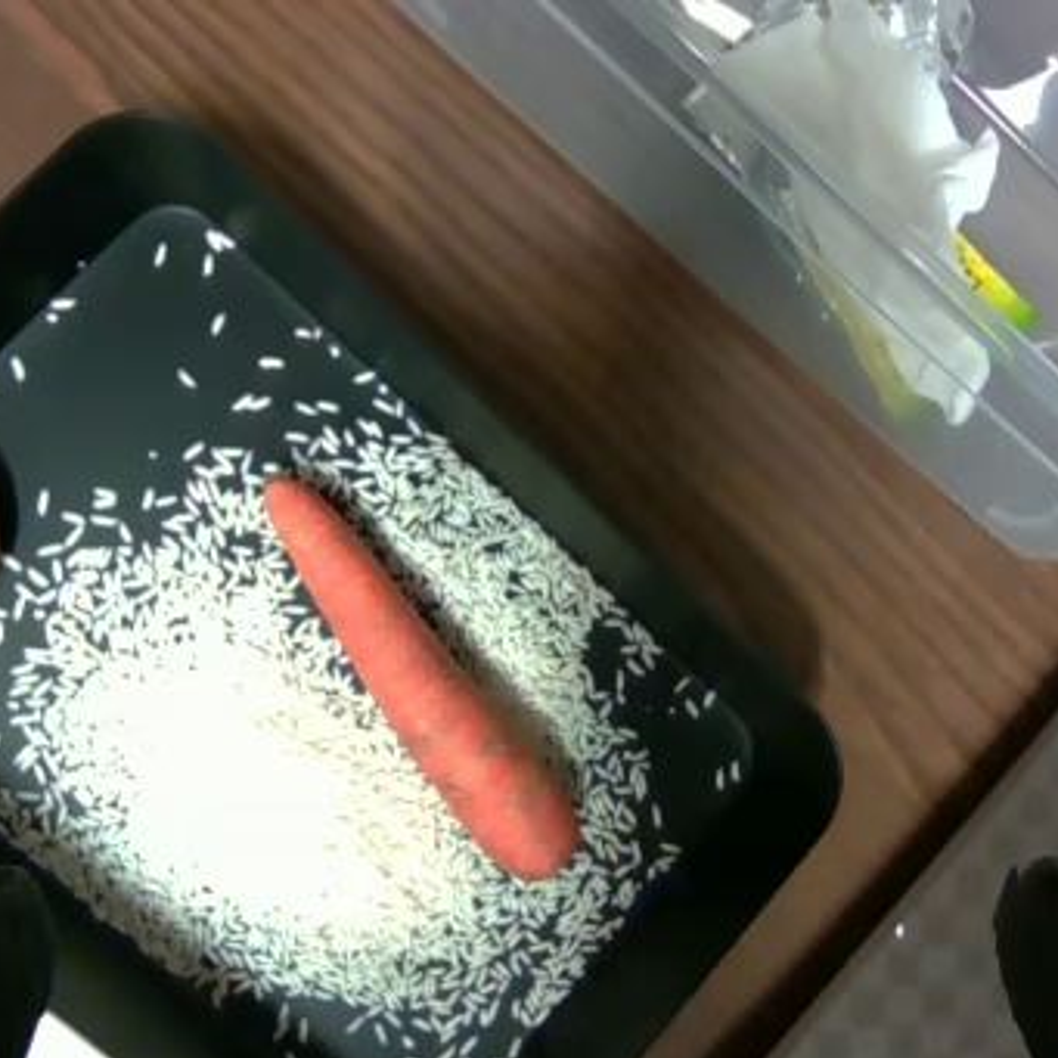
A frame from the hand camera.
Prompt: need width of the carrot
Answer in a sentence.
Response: The carrot measures 0.9 in across.

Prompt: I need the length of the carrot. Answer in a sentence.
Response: The estimated length of the carrot is 5.3 in.

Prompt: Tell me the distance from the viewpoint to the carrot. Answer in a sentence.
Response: From the viewpoint of this photo, the carrot is 10.9 in away.

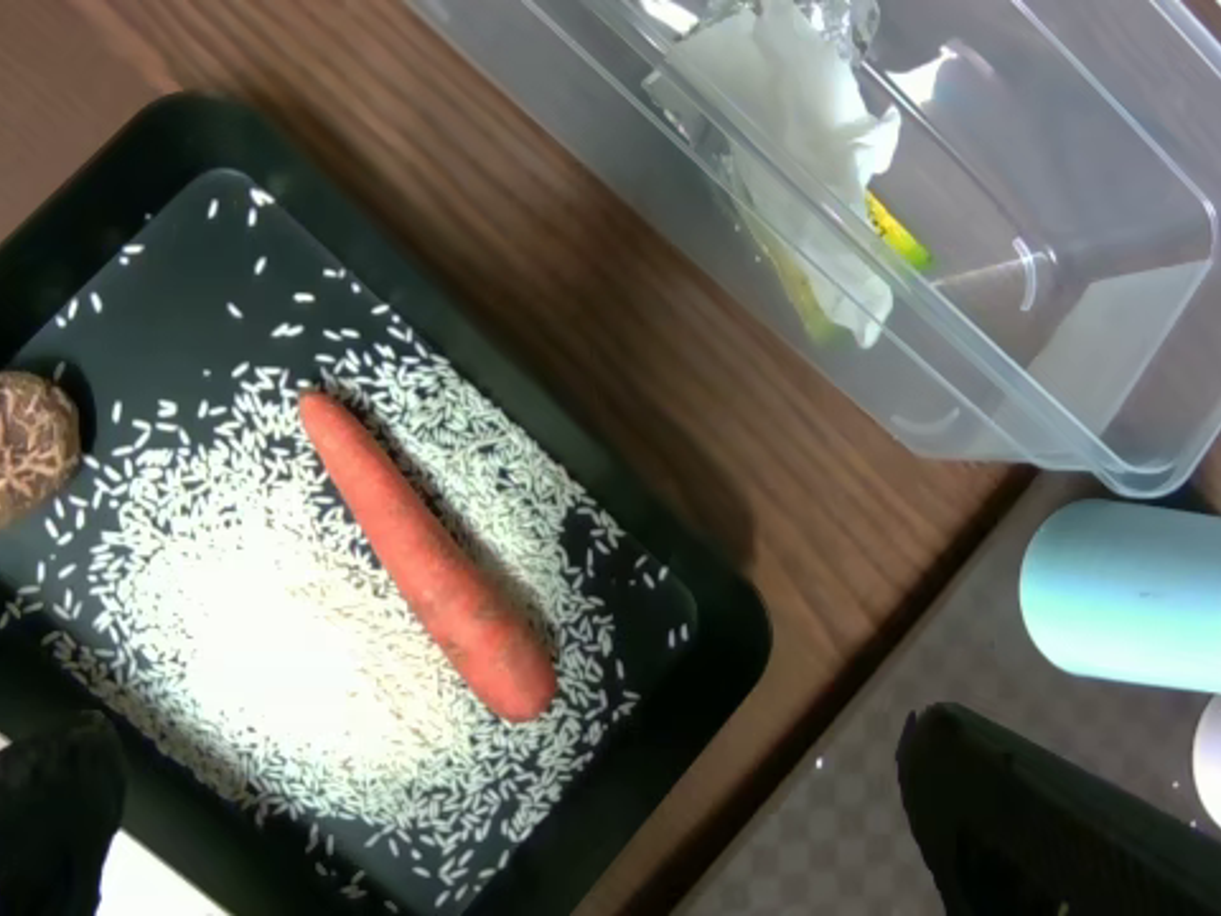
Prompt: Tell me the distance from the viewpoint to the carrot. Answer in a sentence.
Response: From the viewpoint of this photo, the carrot is 10.9 in away.

